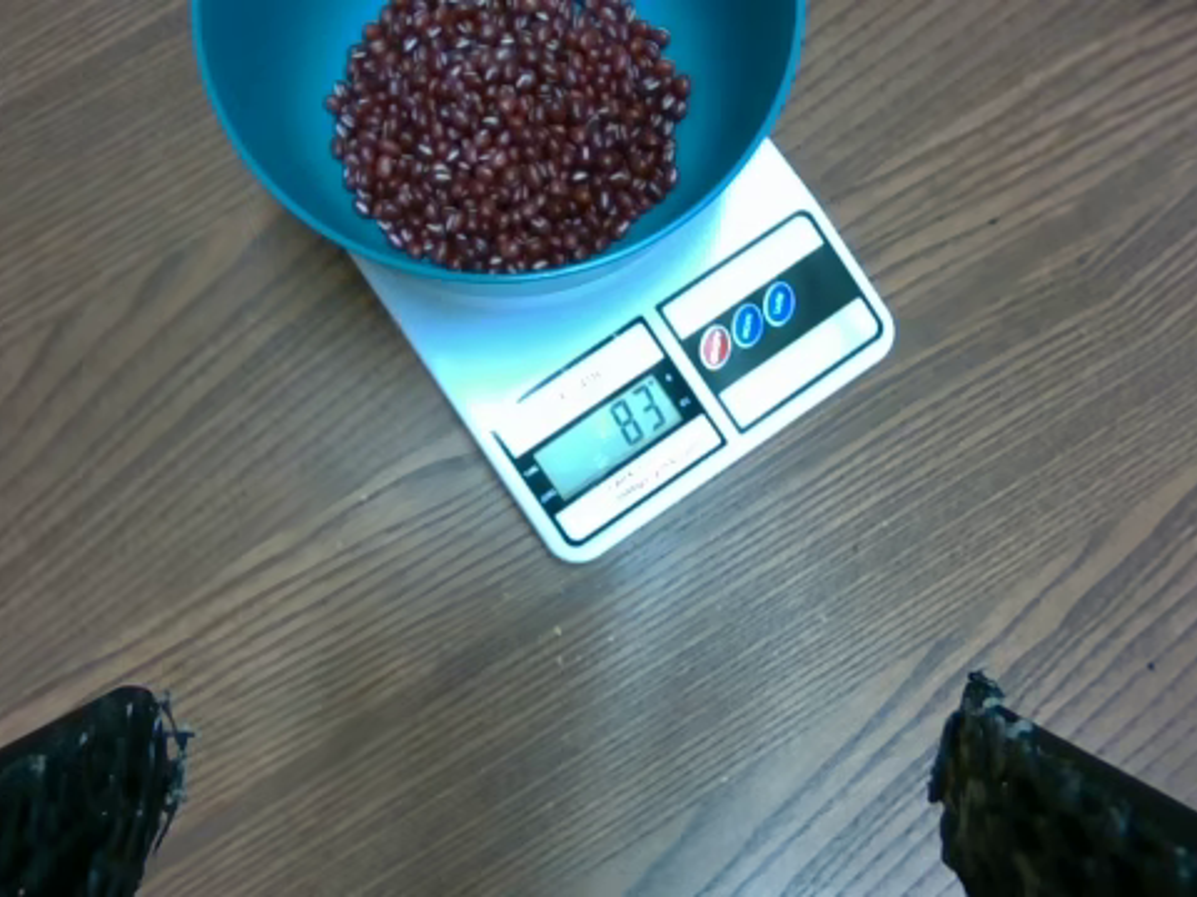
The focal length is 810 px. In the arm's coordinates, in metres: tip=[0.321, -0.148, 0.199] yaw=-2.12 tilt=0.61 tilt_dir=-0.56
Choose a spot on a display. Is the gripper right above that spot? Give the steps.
Display: at (637, 419)
Going straight down, the gripper lands at: (556, 628)
Offset right in the image ~ 0.028 m
Offset up in the image ~ 0.075 m
Image right, in the arm's axes = (cos(yaw), sin(yaw)) = (cos(-2.12), sin(-2.12)) = (-0.522, -0.853)
Image up, in the arm's axes = (-sin(yaw), cos(yaw)) = (0.853, -0.522)
Move = offset right * image right + offset up * image up = 0.028 * (-0.522, -0.853) + 0.075 * (0.853, -0.522) = (0.049, -0.063) m
New position = tip + move = (0.321, -0.148) + (0.049, -0.063) = (0.370, -0.211) m
Length of the move = sqrt(0.049**2 + (-0.063)**2) = 0.080 m
Lined up (within 0.02 m)? 0.080 >= 0.02, so no
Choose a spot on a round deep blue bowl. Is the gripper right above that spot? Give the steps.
Round deep blue bowl: at (270, 41)
Going straight down, the gripper lands at: (556, 628)
Offset right in the image ~ -0.090 m
Offset up in the image ~ 0.182 m
Image right, in the arm's axes = (cos(yaw), sin(yaw)) = (cos(-2.12), sin(-2.12)) = (-0.522, -0.853)
Image up, in the arm's axes = (-sin(yaw), cos(yaw)) = (0.853, -0.522)
Move = offset right * image right + offset up * image up = -0.090 * (-0.522, -0.853) + 0.182 * (0.853, -0.522) = (0.202, -0.018) m
New position = tip + move = (0.321, -0.148) + (0.202, -0.018) = (0.523, -0.166) m
Length of the move = sqrt(0.202**2 + (-0.018)**2) = 0.203 m
Lined up (within 0.02 m)? 0.203 >= 0.02, so no
